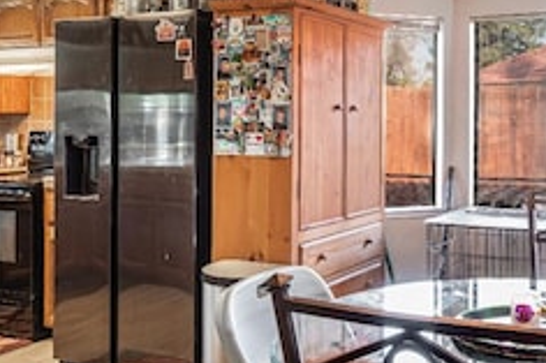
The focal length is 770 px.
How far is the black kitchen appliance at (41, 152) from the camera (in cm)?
489.1
